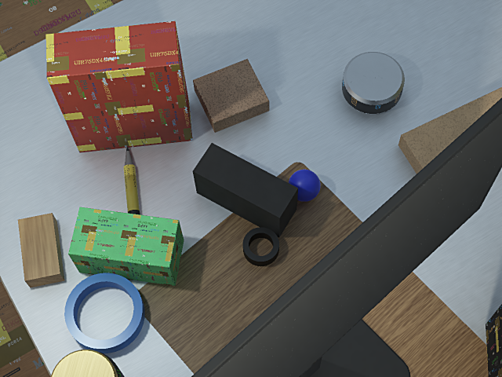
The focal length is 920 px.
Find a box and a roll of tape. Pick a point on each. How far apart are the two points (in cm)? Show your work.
Box: at (120, 86), depth ≈ 112.0 cm
Roll of tape: at (89, 288), depth ≈ 117.4 cm
Difference across the image ≈ 25.7 cm
Depth difference = 117.4 - 112.0 = 5.4 cm
Total distance = √(difference across the image² + depth difference²) = √(25.7² + 5.4²) = 26.3 cm
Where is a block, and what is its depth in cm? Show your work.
Pixel: (41, 250)
Edges: (36, 216), (45, 284)
Apparent span = √((45 - 36)² + (284 - 216)²) = 69 px
True span ≈ 9.0 cm
Distance from the camera = focal length × true span / apparent span = 920 × 9.0 / 69 = 120.0 cm
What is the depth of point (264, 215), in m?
1.17
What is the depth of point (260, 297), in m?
1.18
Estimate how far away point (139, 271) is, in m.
1.16
